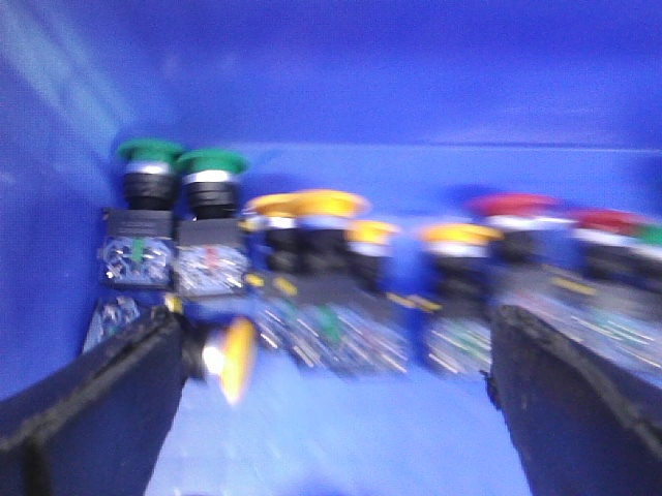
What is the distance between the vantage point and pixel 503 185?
0.301 metres

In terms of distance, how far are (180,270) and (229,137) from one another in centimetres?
8.6

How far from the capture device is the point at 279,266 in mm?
255

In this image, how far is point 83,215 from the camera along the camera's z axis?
24.4 cm

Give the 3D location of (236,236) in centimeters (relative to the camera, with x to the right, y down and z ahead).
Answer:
(-4.8, 0.6, 25.7)

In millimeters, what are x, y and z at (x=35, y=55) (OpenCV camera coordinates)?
(-116, -67, 201)

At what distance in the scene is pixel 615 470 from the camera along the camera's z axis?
6.9 cm

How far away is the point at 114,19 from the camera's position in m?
0.204

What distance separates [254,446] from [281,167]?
0.498 feet

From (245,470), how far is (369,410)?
68 millimetres

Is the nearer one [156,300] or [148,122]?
[156,300]

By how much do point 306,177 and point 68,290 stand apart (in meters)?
0.137

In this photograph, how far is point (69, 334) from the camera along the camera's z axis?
233 millimetres

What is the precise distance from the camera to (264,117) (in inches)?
10.78

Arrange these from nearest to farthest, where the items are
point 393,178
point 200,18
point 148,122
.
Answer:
1. point 200,18
2. point 148,122
3. point 393,178

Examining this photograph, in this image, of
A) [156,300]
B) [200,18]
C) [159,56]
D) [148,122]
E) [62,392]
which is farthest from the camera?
[148,122]

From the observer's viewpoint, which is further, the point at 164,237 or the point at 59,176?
the point at 164,237

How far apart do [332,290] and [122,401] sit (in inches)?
5.85

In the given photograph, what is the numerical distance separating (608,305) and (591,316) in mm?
11

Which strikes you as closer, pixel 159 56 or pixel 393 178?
pixel 159 56

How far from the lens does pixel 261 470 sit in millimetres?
253

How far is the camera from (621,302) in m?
0.254

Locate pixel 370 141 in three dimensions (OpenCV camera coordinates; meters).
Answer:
(0.023, -0.050, 0.299)
